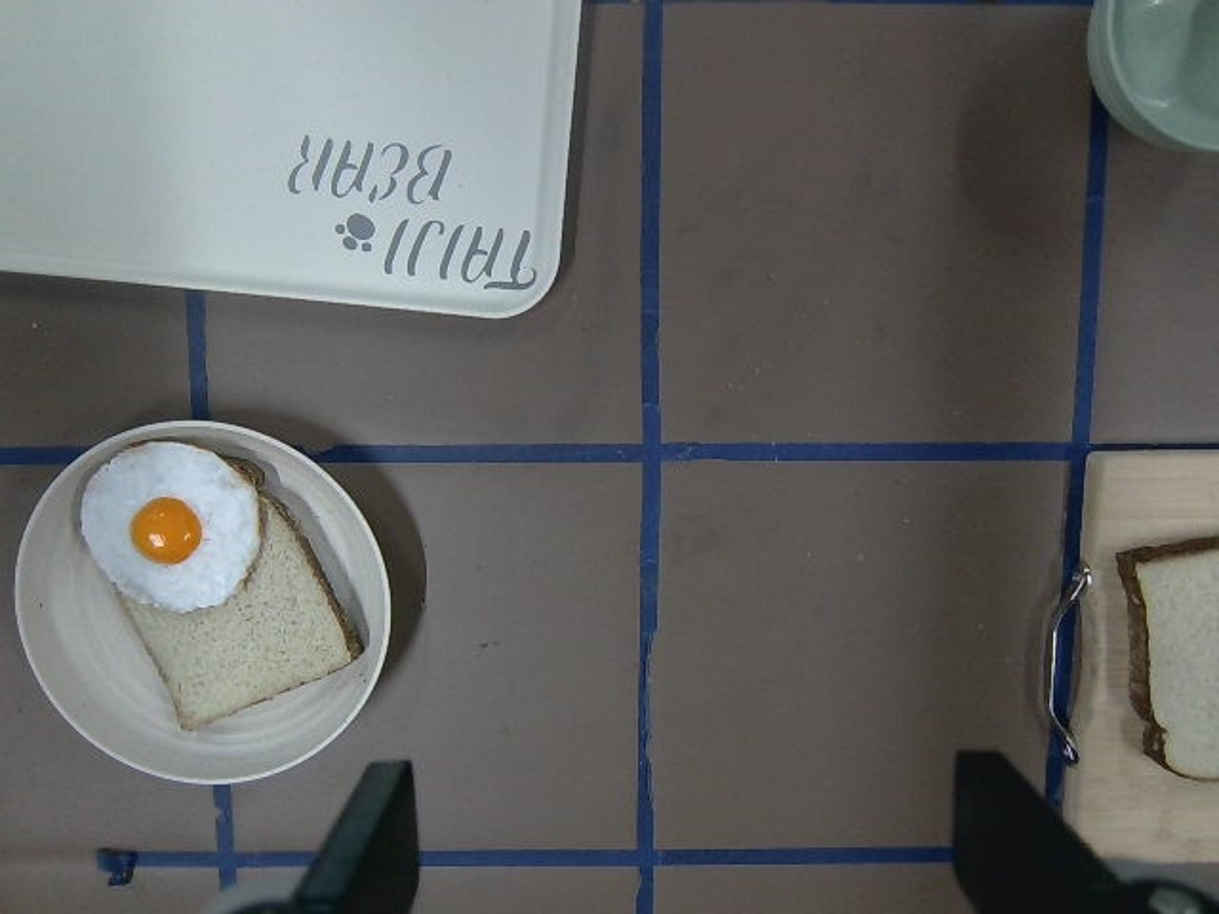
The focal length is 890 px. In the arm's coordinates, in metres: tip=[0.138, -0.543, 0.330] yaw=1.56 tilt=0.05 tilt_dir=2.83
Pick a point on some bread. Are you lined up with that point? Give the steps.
Bread: at (1170, 581)
Spot straight below the gripper: (629, 521)
Offset right in the picture ≈ 0.290 m
Offset up in the picture ≈ -0.037 m
Picture right, in the arm's axes = (cos(yaw), sin(yaw)) = (cos(1.56), sin(1.56)) = (0.011, 1.000)
Picture up, in the arm's axes = (-sin(yaw), cos(yaw)) = (-1.000, 0.011)
Move = offset right × picture right + offset up × picture up = 0.290 × (0.011, 1.000) + (-0.037) × (-1.000, 0.011) = (0.040, 0.290) m
New position = tip + move = (0.138, -0.543) + (0.040, 0.290) = (0.178, -0.253) m
Length of the move = √(0.040² + 0.290²) = 0.293 m
Lined up (within 0.02 m)? 0.293 ≥ 0.02, so no
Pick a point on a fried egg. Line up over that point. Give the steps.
Fried egg: at (172, 532)
Spot straight below the gripper: (629, 521)
Offset right in the picture ≈ -0.236 m
Offset up in the picture ≈ 0.005 m
Picture right, in the arm's axes = (cos(yaw), sin(yaw)) = (cos(1.56), sin(1.56)) = (0.011, 1.000)
Picture up, in the arm's axes = (-sin(yaw), cos(yaw)) = (-1.000, 0.011)
Move = offset right × picture right + offset up × picture up = -0.236 × (0.011, 1.000) + 0.005 × (-1.000, 0.011) = (-0.008, -0.236) m
New position = tip + move = (0.138, -0.543) + (-0.008, -0.236) = (0.130, -0.779) m
Length of the move = √((-0.008)² + (-0.236)²) = 0.236 m
Lined up to begin with (within 0.02 m)? 0.236 ≥ 0.02, so no
